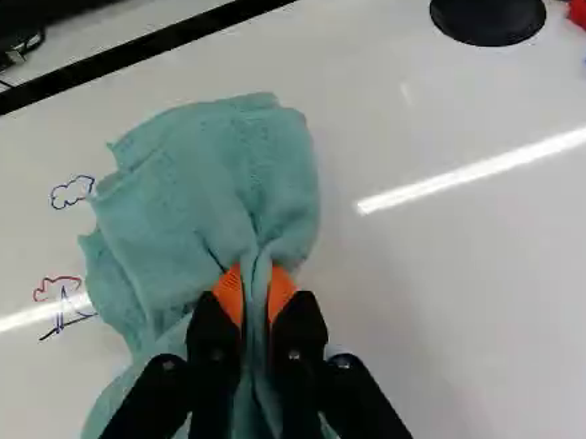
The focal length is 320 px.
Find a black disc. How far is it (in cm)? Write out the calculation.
Position in the image: (478, 10)
Edges: (430, 10), (545, 10)
Span in pixels = 545 - 430 = 115 px
Real span ≈ 9.1 cm
Distance = focal length × real span / span in pixels = 320 × 9.1 / 115 = 25.3 cm
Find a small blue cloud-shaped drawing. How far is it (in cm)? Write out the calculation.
Position in the image: (75, 190)
Edges: (50, 202), (93, 180)
Span in pixels = √((93 - 50)² + (202 - 180)²) = 48 px
Real span ≈ 4.1 cm
Distance = focal length × real span / span in pixels = 320 × 4.1 / 48 = 27.3 cm
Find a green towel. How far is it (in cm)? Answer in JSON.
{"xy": [211, 190], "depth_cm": 21.1}
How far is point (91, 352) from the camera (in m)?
0.216
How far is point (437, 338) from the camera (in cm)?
18.5
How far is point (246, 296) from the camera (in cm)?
16.3
